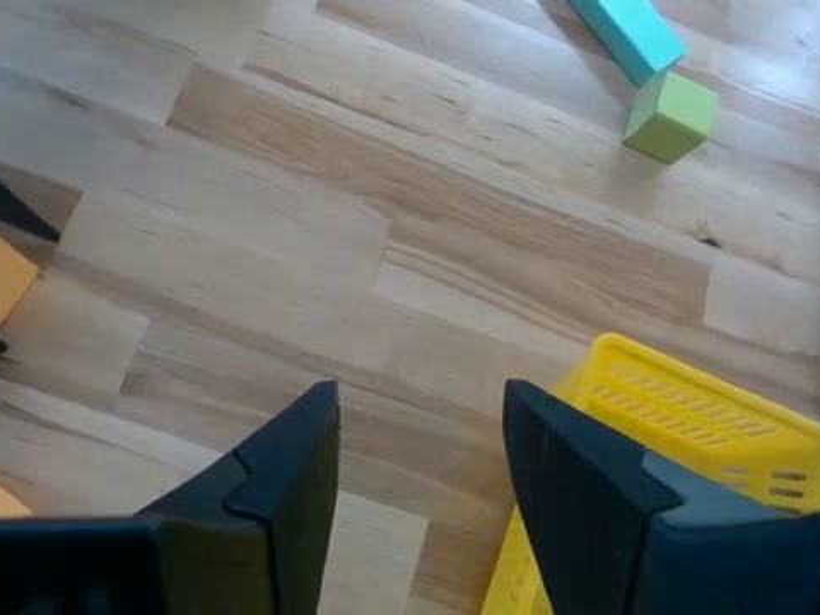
<question>I want to add a text label beside the small light green cube at x=670, y=120 on its side away from the gripper. Should it go to the right or left of the small light green cube at x=670, y=120?
A. right
B. left</question>
<answer>A.</answer>
<question>Suppose the image is mirrored so that its top and bottom trade places. Is the yellow basket at x=725, y=433 then on the left or right side?
A. left
B. right</question>
<answer>B.</answer>
<question>Which gripper side, right or left, should face the small light green cube at x=670, y=120 for a sideways push, as the camera sees it?
A. left
B. right</question>
<answer>B.</answer>
